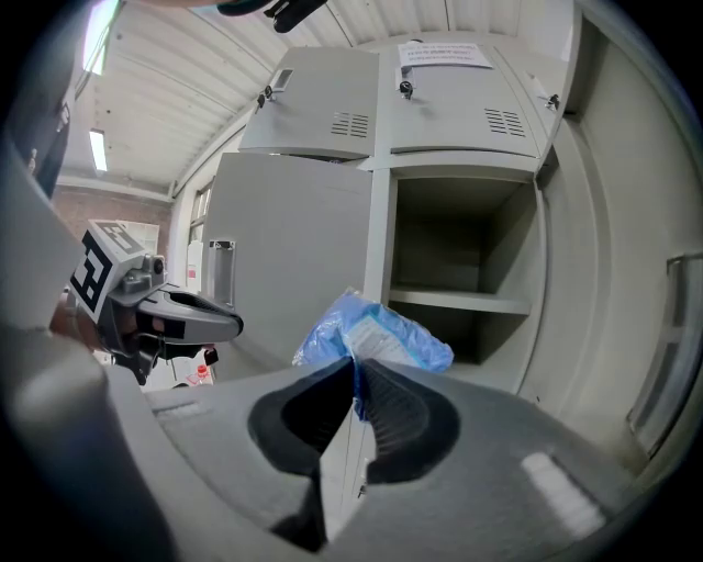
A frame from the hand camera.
What's the camera depth reading for the blue plastic bag @ 376,333? (in centimeters) Reply in plain English.

Maybe 12.4 centimetres.

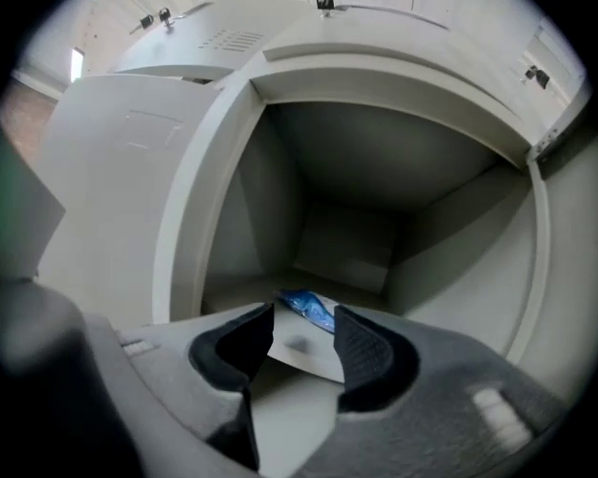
What's the camera depth reading for the packet @ 310,310? (in centimeters) Reply in plain English.

Maybe 15.6 centimetres.

